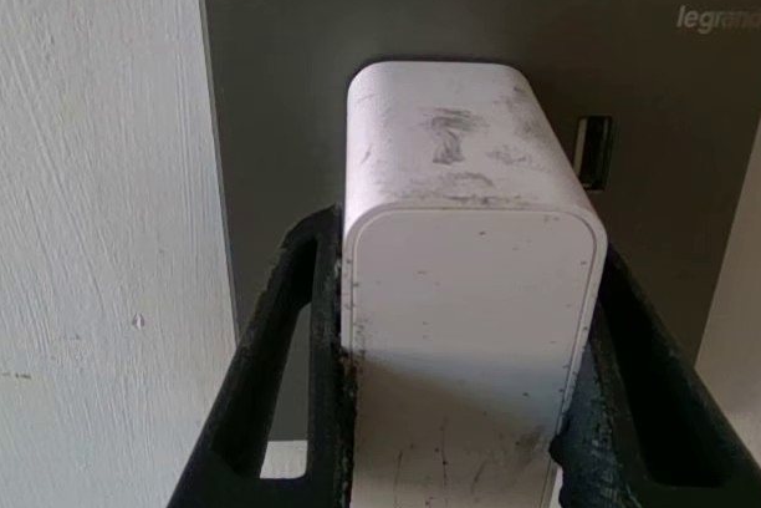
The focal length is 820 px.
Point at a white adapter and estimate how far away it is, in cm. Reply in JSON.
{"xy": [464, 299], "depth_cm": 9.5}
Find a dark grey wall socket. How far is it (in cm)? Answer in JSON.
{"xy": [274, 64], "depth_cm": 12.4}
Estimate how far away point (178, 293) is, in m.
0.153
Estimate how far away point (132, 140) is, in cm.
13.9
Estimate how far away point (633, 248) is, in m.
0.139
